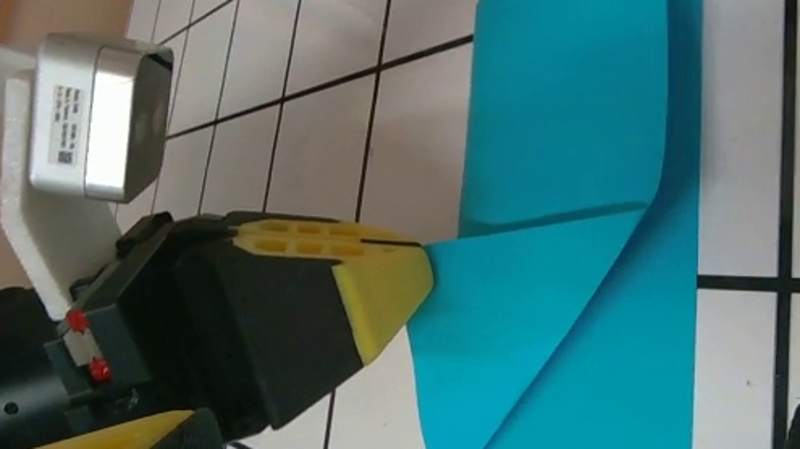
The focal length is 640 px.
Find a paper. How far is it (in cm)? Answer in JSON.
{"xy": [553, 330], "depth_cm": 20.2}
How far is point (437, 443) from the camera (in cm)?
23.1
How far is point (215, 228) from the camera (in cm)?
20.2
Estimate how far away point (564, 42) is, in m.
0.22
